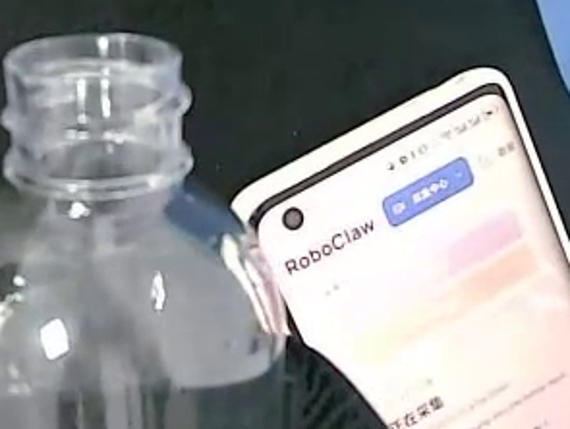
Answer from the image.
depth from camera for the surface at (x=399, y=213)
roughly 20.8 centimeters

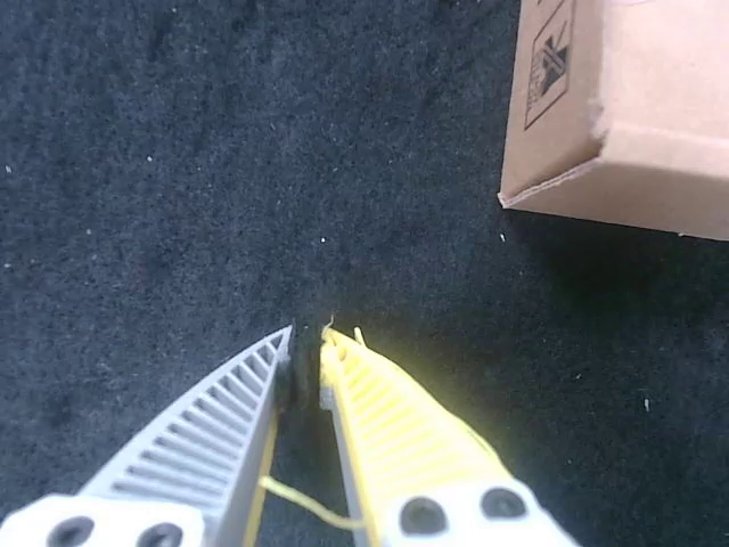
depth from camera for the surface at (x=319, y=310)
roughly 13.6 centimeters

